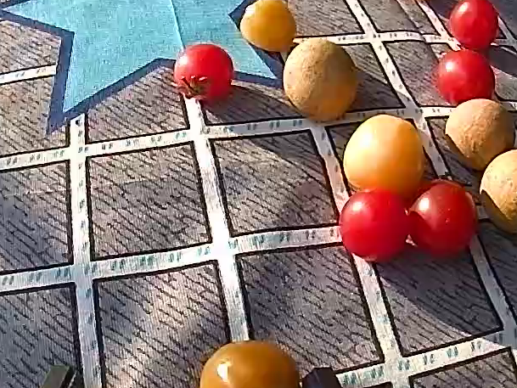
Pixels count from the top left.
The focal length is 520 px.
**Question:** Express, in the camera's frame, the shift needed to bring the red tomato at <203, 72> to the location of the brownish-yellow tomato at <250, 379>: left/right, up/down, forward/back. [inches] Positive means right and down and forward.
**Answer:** [0.4, 3.3, -2.1]

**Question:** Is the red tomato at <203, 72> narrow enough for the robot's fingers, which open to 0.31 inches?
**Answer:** no

